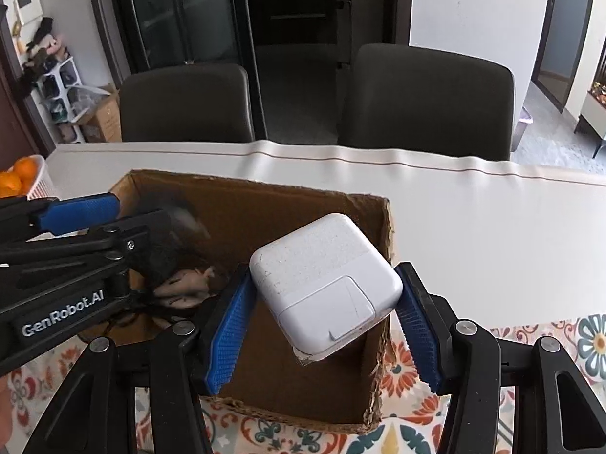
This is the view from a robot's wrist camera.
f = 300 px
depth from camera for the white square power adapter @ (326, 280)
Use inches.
Depth: 3.8 in.

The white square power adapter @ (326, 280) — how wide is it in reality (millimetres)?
About 43 mm across.

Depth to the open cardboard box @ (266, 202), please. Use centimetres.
Approximately 22.3 cm.

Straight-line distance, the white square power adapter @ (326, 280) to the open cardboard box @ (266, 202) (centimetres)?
13.5 cm or so.

